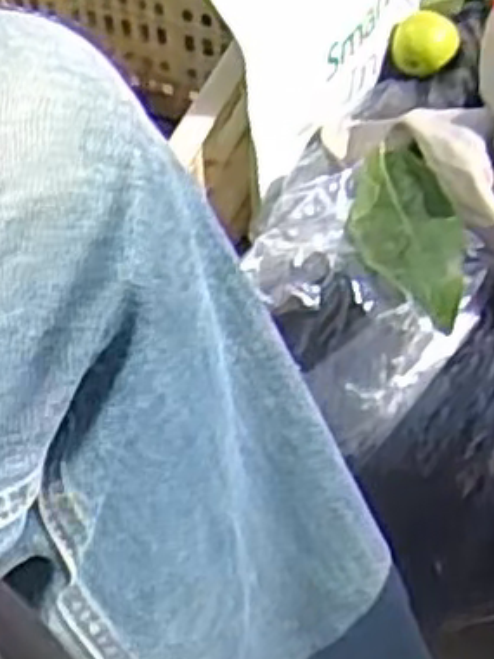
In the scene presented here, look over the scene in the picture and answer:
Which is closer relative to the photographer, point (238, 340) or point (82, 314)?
point (82, 314)

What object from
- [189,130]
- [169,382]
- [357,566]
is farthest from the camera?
[189,130]

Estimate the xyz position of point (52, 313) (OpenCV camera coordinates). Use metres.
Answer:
(-0.053, -0.004, 0.314)

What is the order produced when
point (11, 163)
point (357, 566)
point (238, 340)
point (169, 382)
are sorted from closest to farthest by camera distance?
point (11, 163) < point (169, 382) < point (238, 340) < point (357, 566)

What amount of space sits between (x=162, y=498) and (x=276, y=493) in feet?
0.29

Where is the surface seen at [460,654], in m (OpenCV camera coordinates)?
(0.113, 0.173, 0.650)

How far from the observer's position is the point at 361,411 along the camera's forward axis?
53.3cm

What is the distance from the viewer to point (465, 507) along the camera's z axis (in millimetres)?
563

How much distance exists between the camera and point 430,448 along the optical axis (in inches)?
21.81

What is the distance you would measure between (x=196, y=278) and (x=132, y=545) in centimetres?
8.9

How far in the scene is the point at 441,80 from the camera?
0.65 metres

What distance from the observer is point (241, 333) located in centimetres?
42.1

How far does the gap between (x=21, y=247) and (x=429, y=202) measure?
0.27 metres

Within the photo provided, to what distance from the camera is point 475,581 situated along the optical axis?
592 millimetres

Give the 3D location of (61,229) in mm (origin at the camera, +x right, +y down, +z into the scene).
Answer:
(-50, -27, 307)

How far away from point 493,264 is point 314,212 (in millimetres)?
84

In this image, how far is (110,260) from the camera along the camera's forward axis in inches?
12.39

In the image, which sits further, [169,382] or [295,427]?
[295,427]

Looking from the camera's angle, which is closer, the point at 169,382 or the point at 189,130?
the point at 169,382

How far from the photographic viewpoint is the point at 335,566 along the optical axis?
1.564ft

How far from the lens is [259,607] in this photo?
47.2 centimetres

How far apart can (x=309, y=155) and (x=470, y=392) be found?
0.16 metres

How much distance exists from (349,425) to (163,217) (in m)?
0.23
